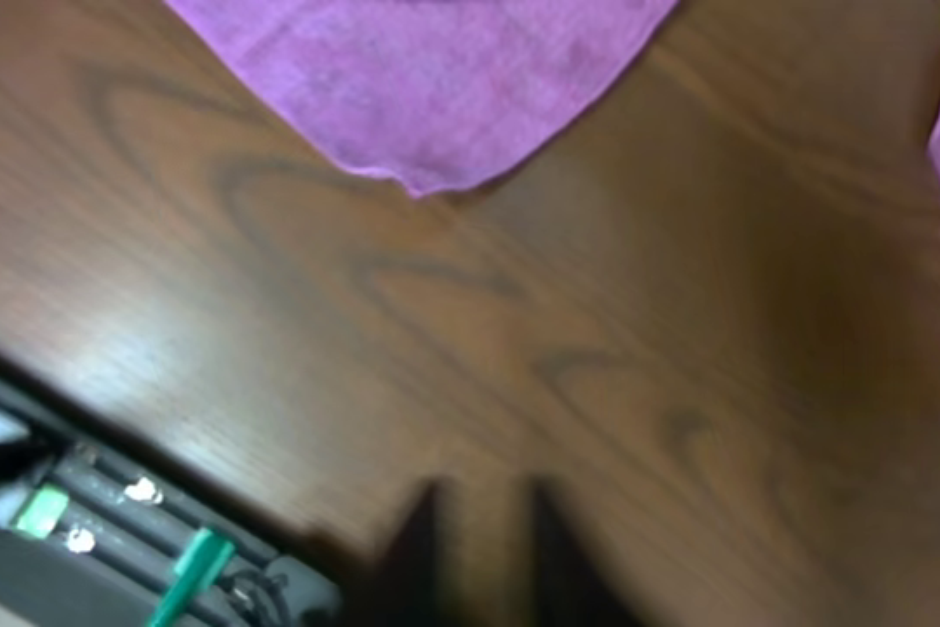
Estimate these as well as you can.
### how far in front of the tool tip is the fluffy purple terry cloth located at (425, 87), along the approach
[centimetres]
31.9cm

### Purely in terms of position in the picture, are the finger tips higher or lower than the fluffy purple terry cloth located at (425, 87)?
Lower

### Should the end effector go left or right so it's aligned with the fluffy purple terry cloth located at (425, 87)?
Left

